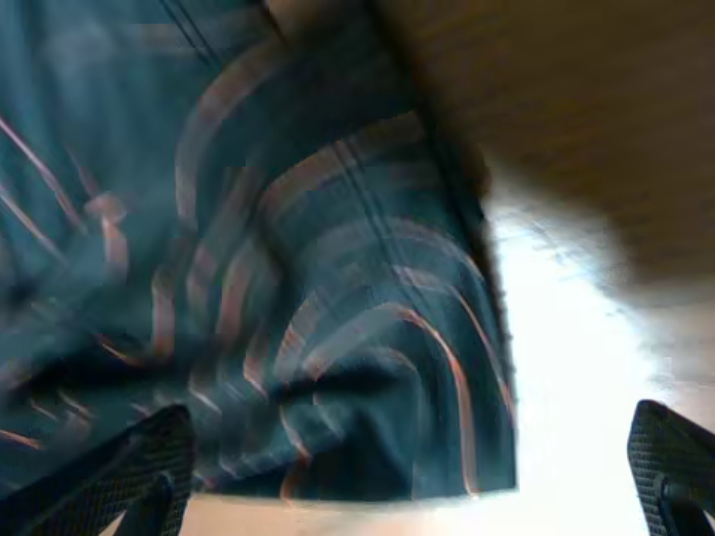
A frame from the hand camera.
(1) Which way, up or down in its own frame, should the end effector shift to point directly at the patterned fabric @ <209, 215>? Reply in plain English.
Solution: In the gripper's own frame, the vertical direction toward the patterned fabric @ <209, 215> is up.
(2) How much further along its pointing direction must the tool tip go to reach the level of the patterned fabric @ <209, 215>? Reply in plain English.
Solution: Ignoring sideways offset, the patterned fabric @ <209, 215> is ahead of the fingertips along the approach axis by 0.057 m.
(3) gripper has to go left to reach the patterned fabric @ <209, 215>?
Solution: Yep
